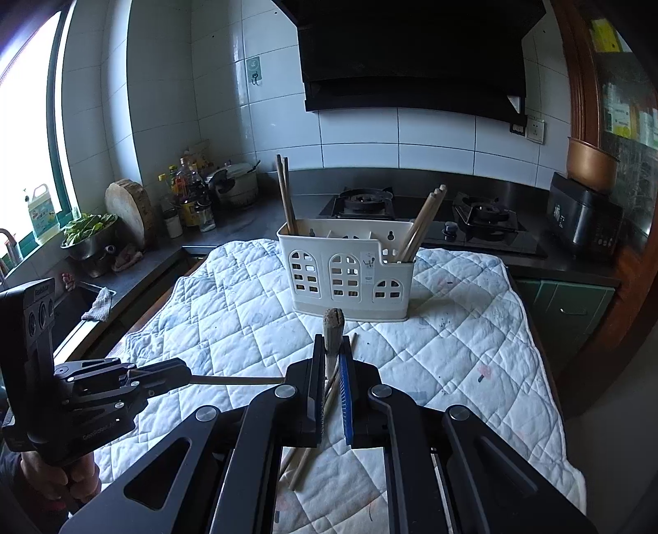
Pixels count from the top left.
1. I need to know: is point 205,203 over 1200 mm from the camera? Answer yes or no.
no
2. Which is nearer in depth, point 405,75 or point 381,273?
point 381,273
3. Need depth of point 111,277 from the camera. In mm, please. Just the number.
647
4. which is deeper point 194,327 or point 487,266
point 487,266
5. Find the real distance, not the image one, between point 405,75 and point 205,203. In mm, please. Just the number.
879
6. Checking: how far is point 506,114 from my camera right now? In mm, please. Just the number.
630
7. Please determine how far apart point 487,266 and point 381,273 are. In mm, please. Just the number.
316
